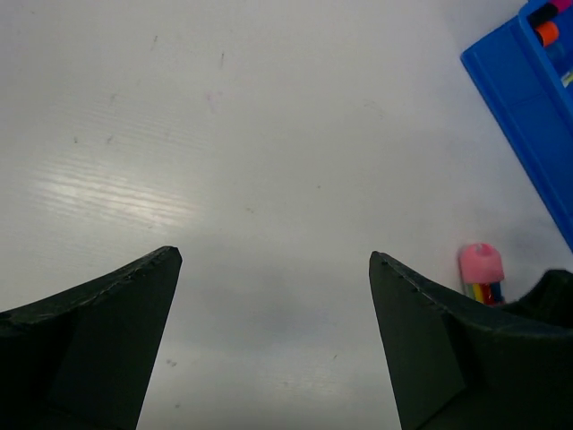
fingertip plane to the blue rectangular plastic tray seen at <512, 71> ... 11.6in
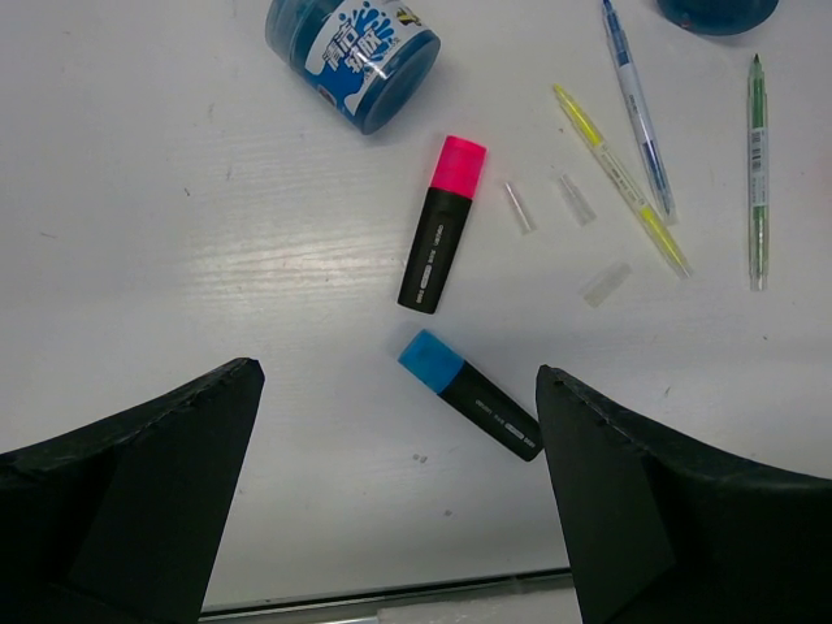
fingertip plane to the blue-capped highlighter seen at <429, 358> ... 3.6in
